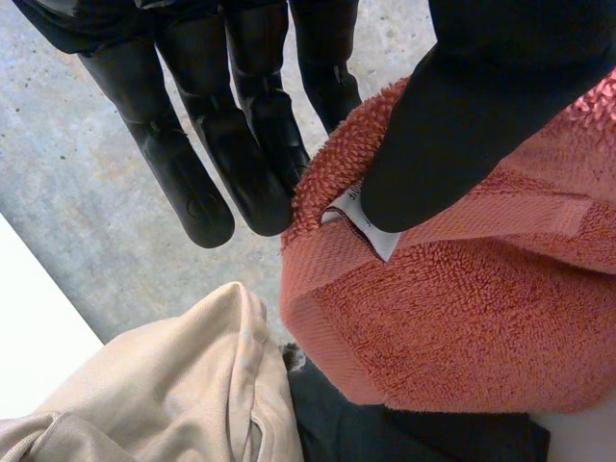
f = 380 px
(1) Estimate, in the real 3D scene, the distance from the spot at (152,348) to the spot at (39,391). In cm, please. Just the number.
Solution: 40.0
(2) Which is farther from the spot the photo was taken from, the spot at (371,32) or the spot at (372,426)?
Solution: spot at (371,32)
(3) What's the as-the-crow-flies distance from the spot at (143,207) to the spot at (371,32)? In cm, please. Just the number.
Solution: 47.3
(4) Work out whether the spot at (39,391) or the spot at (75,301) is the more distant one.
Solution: spot at (75,301)
